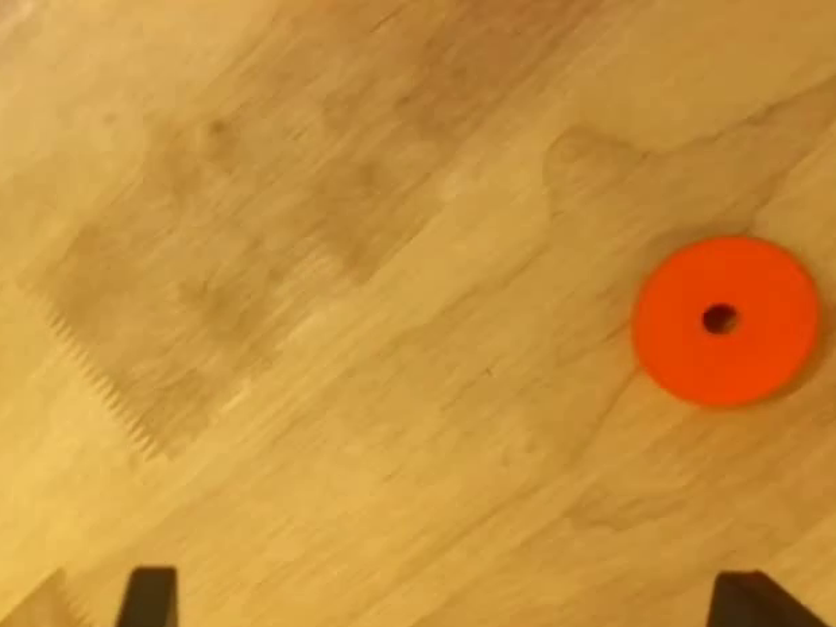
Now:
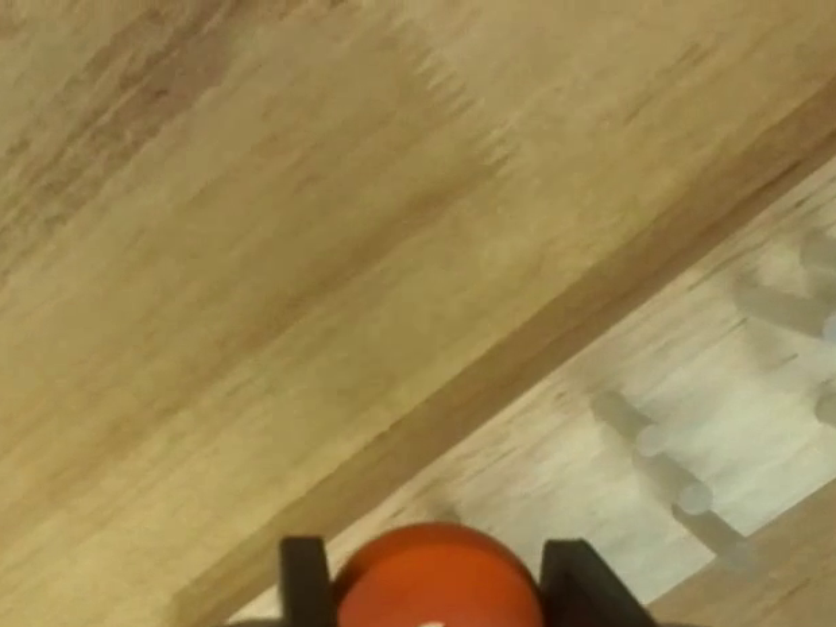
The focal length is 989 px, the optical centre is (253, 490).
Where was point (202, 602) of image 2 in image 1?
out of view
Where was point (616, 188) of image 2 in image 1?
out of view
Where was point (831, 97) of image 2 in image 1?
out of view
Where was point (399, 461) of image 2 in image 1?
out of view
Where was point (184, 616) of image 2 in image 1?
out of view
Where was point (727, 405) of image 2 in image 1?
out of view
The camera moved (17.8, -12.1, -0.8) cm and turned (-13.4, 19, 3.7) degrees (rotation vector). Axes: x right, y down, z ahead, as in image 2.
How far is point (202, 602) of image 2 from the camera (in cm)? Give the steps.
Match in image 1: out of view, so can't triangulate
Estimated depth ≈ 23.3 cm
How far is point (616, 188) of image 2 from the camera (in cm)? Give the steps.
Match in image 1: out of view, so can't triangulate
Estimated depth ≈ 20.0 cm
